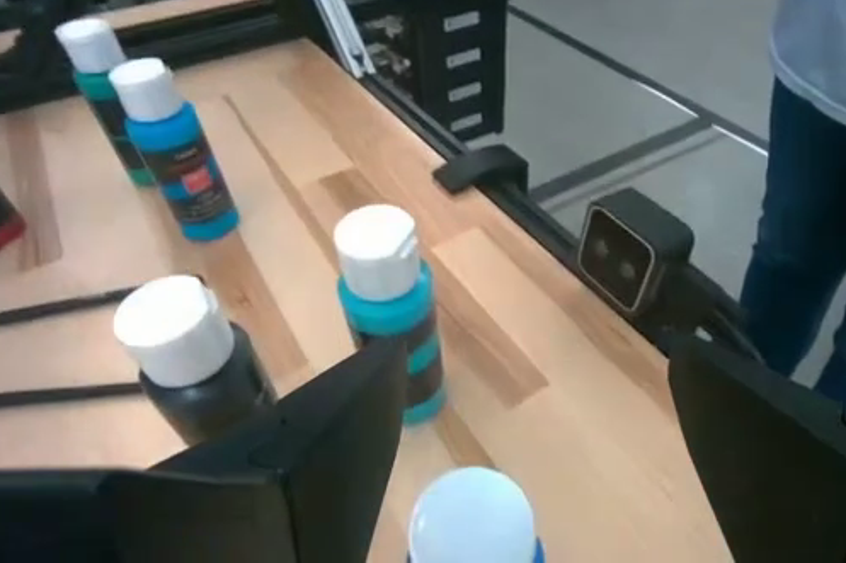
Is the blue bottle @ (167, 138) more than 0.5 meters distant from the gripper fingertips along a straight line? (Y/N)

N

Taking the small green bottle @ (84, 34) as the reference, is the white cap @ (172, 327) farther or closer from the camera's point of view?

closer

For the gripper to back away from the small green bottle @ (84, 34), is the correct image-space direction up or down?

down

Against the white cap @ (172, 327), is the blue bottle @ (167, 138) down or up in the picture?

up

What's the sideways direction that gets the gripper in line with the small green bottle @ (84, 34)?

left

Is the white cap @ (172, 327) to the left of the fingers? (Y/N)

Y

